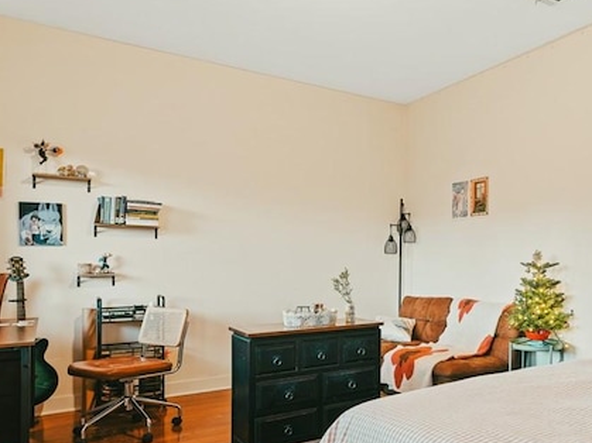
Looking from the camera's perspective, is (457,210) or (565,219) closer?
(565,219)

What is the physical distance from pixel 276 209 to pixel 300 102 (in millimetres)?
1144

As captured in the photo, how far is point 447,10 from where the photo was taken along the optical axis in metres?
3.52

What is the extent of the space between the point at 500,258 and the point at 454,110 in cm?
159

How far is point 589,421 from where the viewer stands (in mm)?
1636

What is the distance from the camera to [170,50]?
164 inches

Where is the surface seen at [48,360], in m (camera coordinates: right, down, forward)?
(-1.92, 1.08, 3.61)

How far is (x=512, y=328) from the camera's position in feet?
13.0

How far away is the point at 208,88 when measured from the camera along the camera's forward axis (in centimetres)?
442

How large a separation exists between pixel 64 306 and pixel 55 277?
9.6 inches

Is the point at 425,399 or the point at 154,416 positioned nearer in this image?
the point at 425,399

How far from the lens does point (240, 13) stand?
3.53 meters

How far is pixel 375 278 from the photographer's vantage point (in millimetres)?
5350

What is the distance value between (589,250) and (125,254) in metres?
3.66

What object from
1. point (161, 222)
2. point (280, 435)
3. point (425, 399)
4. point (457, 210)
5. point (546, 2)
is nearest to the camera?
point (425, 399)

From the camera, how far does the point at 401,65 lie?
4527mm

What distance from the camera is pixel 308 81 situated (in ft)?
16.1

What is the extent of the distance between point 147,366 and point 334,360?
4.19ft

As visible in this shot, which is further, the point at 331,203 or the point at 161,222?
the point at 331,203

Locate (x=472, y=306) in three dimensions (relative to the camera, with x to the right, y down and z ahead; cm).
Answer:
(158, 77, 441)

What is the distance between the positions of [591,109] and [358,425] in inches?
130

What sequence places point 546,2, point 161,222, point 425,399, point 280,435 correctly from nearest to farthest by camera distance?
point 425,399 < point 280,435 < point 546,2 < point 161,222

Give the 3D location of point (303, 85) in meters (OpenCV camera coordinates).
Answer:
(0.07, -1.39, 4.97)
